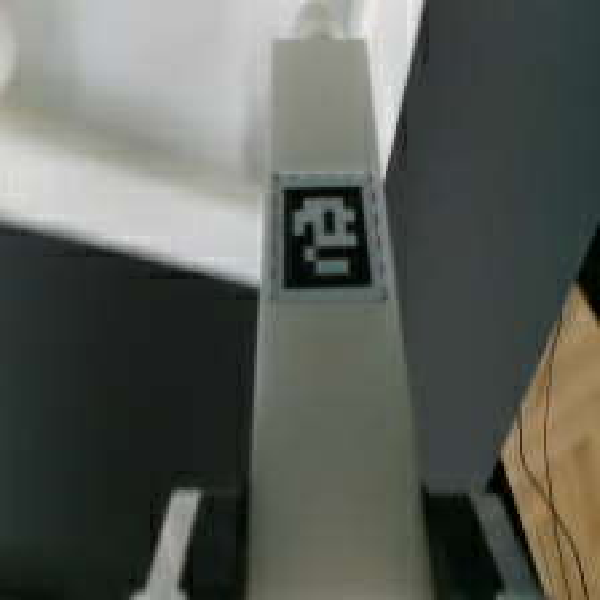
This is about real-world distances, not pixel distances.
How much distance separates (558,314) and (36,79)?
350mm

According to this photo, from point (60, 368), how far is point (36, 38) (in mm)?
131

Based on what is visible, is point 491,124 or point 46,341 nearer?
point 491,124

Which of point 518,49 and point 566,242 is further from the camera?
point 566,242

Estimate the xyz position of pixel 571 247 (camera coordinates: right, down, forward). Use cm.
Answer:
(18.6, -1.9, 29.5)

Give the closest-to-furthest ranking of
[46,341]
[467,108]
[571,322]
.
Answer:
[467,108] → [46,341] → [571,322]

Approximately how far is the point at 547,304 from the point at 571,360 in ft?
4.246

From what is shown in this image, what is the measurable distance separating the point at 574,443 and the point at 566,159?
1530 mm

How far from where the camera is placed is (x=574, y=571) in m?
1.744

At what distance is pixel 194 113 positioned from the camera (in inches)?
9.38

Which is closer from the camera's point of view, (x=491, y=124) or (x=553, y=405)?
(x=491, y=124)

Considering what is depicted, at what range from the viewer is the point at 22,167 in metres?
0.216

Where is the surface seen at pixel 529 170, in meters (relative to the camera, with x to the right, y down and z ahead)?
(0.144, -0.045, 0.271)

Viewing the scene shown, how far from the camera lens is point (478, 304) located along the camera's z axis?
1.001 ft

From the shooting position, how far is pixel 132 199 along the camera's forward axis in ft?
0.737

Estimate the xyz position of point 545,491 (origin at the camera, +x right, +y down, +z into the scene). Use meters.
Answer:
(0.907, 0.416, 1.599)

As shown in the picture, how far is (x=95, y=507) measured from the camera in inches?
13.63

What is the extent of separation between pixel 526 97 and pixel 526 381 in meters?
0.140

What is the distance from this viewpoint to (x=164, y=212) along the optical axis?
228mm

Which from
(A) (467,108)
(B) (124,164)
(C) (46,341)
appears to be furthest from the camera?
(C) (46,341)

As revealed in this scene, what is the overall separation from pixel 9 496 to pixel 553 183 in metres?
0.419

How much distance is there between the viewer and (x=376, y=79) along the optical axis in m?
0.211

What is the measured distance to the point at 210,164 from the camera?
9.84 inches
